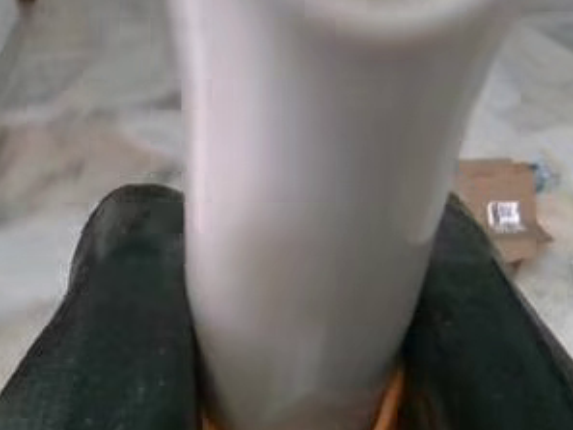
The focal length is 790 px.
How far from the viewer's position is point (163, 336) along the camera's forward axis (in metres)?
0.065

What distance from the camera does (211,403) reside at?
70 mm

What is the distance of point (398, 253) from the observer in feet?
0.210

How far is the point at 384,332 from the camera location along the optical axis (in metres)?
0.068

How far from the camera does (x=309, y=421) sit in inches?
2.80

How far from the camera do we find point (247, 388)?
68 millimetres

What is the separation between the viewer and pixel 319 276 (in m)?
0.062

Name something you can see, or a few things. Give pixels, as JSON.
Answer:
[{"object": "cream handle", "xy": [319, 97]}]

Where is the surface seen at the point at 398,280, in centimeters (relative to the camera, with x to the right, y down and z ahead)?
(0.9, 0.5, 6.6)

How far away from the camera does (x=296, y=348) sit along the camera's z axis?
6.6 cm

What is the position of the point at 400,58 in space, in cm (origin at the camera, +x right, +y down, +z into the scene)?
(1.1, -1.5, 7.4)
